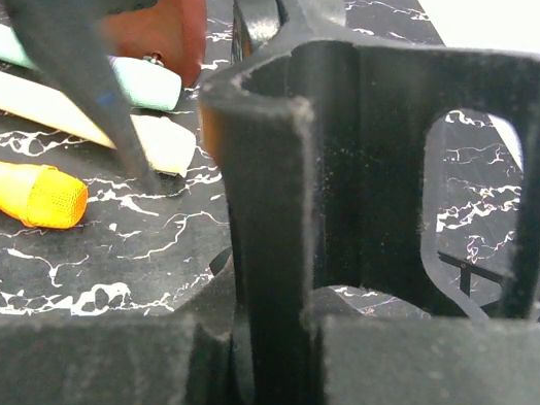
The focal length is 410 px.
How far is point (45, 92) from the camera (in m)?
0.361
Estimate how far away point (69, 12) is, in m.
0.111
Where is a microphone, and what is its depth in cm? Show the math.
Location: (41, 196)
Edges: (8, 214), (17, 164)
Apparent size = √((17 - 8)² + (214 - 164)²) = 51 px
Real size ≈ 3.8 cm
Distance from the camera = focal length × real size / apparent size = 410 × 3.8 / 51 = 30.5 cm
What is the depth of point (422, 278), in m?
0.097
